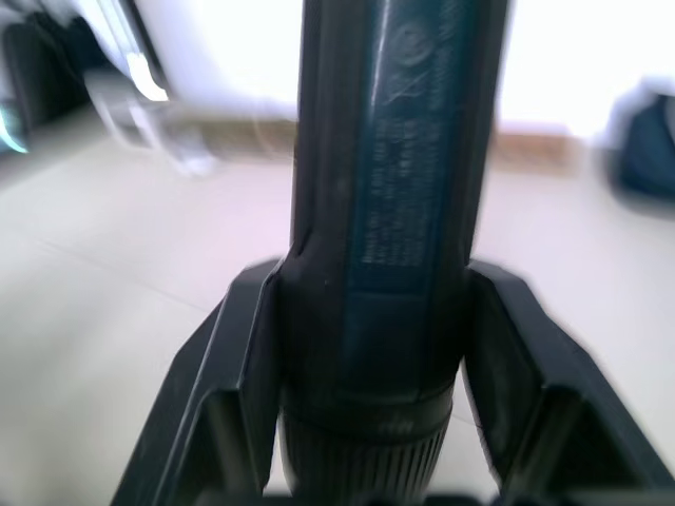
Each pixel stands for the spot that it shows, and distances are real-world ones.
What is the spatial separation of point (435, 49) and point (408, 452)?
0.228 feet

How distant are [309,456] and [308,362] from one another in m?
0.024

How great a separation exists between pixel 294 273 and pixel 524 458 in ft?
0.155

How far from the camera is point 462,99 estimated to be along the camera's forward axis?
61 millimetres

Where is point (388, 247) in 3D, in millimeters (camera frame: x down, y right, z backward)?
(0, 8, -64)

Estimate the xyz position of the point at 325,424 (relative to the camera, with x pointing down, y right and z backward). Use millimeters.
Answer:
(32, -2, -77)

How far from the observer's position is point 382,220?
0.207 feet

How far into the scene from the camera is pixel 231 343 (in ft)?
0.203

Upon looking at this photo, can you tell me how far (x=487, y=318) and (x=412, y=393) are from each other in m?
0.019

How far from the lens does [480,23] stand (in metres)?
0.059

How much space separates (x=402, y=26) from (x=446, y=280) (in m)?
0.039

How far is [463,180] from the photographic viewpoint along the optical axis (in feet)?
0.221

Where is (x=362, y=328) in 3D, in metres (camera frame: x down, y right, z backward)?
(0.013, 0.004, -0.068)

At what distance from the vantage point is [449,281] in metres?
0.071

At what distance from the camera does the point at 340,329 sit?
2.70 inches

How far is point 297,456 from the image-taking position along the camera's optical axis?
8.7 cm

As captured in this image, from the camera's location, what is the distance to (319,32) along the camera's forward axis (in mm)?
66

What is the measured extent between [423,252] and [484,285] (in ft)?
0.060
